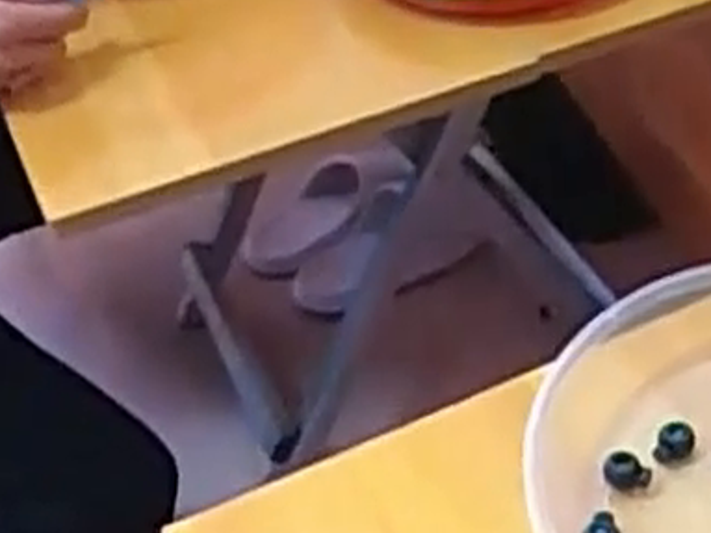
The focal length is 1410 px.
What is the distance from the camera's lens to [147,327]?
148.8 centimetres

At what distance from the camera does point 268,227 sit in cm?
151.3

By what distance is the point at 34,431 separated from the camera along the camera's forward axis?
105.7cm

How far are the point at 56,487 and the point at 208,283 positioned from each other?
39.4 centimetres

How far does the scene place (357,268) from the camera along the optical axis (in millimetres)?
1470

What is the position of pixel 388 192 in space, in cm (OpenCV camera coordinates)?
(3.5, -7.7, 144.8)

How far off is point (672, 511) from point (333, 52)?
0.483m

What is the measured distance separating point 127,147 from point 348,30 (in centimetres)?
18.2

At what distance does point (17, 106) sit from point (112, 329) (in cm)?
63.8

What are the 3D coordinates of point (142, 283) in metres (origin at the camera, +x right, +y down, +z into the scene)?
(-0.213, 0.015, 1.462)

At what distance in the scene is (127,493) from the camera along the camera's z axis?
107.9 cm

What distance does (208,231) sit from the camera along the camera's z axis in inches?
54.75

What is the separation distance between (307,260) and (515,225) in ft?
0.763

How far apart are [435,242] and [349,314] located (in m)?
0.125

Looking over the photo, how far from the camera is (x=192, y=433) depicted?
1.527 metres

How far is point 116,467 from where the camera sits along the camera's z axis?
1.074 meters

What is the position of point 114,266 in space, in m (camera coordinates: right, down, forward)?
(-0.242, -0.002, 1.464)

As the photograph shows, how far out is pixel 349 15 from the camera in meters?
0.939
